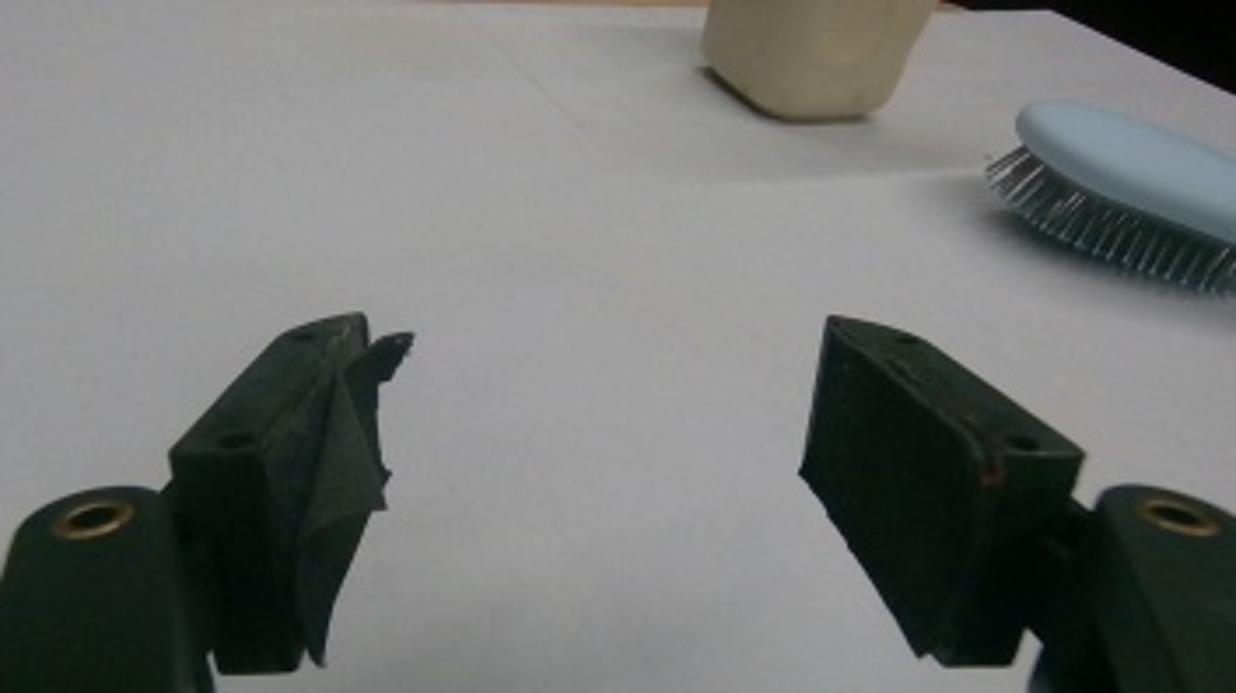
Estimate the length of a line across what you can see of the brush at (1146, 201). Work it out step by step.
Physical span: about 5.4 cm
Edge pixels: (1118, 268), (1174, 136)
Span in the image = sqrt((1174 - 1118)^2 + (268 - 136)^2) = 143 px
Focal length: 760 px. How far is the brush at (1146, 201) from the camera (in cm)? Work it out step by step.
Distance from the camera = focal length * physical span / span in the image = 760 * 5.4 / 143 = 28.7 cm
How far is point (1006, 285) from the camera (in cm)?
28.4
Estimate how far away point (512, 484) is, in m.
0.175
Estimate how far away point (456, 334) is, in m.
0.210
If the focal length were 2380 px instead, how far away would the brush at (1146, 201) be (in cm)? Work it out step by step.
Distance from the camera = focal length * physical span / span in the image = 2380 * 5.4 / 143 = 89.9 cm
